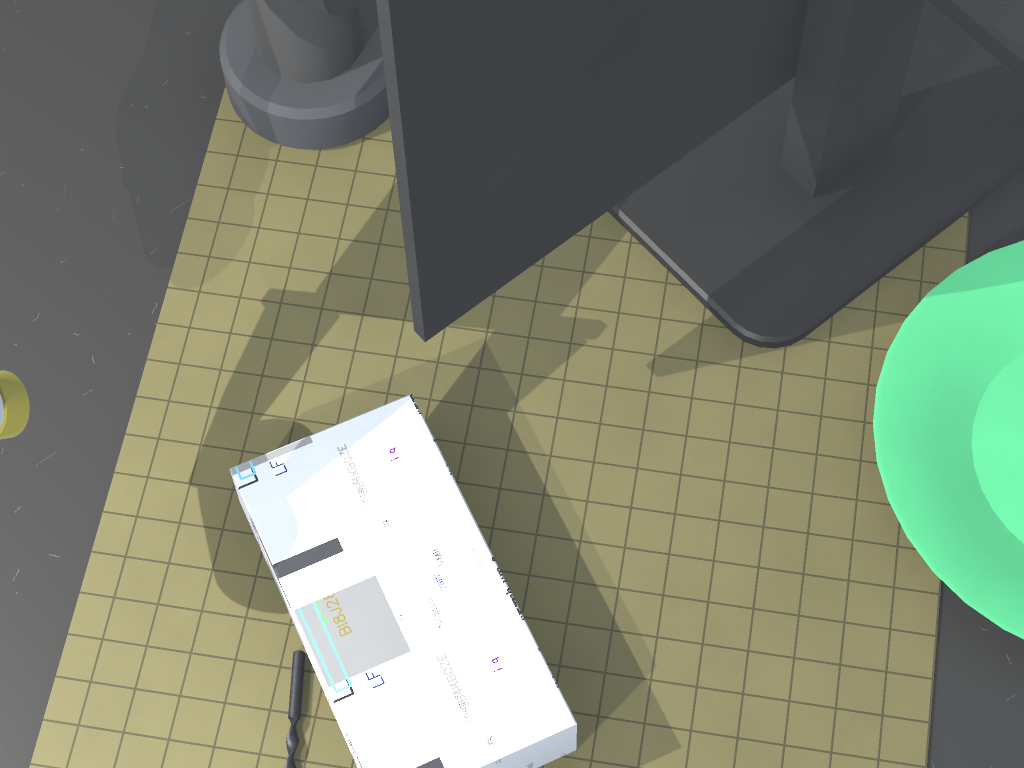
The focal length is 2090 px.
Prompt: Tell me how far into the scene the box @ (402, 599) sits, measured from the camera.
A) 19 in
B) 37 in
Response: B) 37 in

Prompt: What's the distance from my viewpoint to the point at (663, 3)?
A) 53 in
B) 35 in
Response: B) 35 in

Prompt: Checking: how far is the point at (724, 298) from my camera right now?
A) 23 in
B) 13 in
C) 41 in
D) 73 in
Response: C) 41 in

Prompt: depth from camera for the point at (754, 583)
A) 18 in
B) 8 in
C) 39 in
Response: C) 39 in

